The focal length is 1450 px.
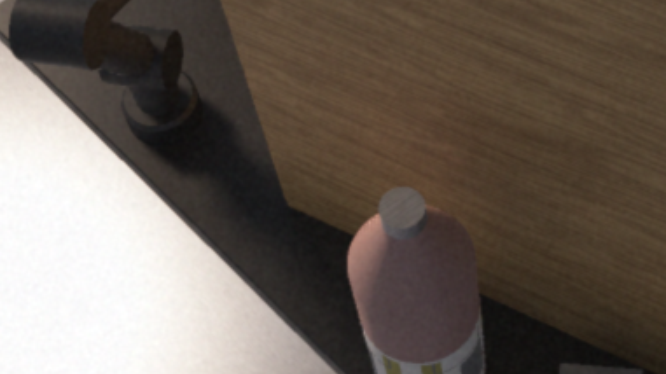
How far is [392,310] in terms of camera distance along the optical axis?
3.164ft

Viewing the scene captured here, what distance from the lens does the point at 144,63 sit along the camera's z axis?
1.216 meters

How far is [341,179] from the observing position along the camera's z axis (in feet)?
3.845

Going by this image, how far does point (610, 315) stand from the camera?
1118mm

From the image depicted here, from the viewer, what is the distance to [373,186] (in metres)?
1.150

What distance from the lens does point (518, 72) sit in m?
0.885

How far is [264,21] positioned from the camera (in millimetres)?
1009

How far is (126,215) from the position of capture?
2.107 m

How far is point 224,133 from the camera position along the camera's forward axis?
133.0 cm
